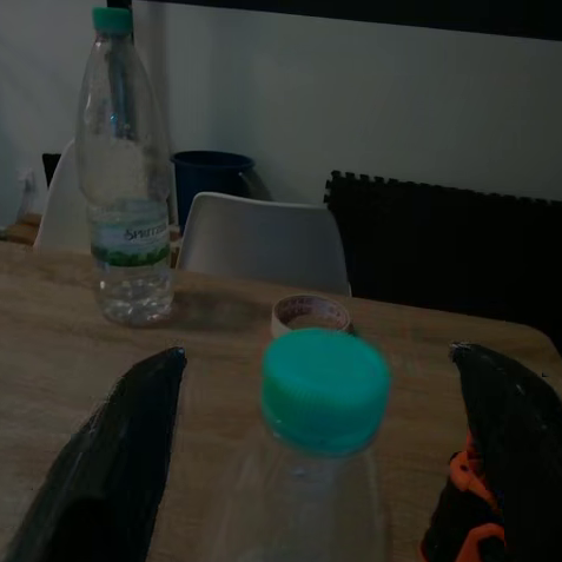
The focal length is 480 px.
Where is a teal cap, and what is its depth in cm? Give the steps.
Position in the image: (113, 20)
Edges: (93, 20), (132, 20)
Span in the image = 132 - 93 = 39 px
Real span ≈ 2.8 cm
Distance from the camera = focal length * real span / span in the image = 480 * 2.8 / 39 = 34.5 cm
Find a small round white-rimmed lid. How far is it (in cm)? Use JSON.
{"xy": [311, 313], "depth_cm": 54.1}
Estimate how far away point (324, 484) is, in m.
0.121
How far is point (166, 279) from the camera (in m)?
0.487
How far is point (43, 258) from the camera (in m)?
0.602
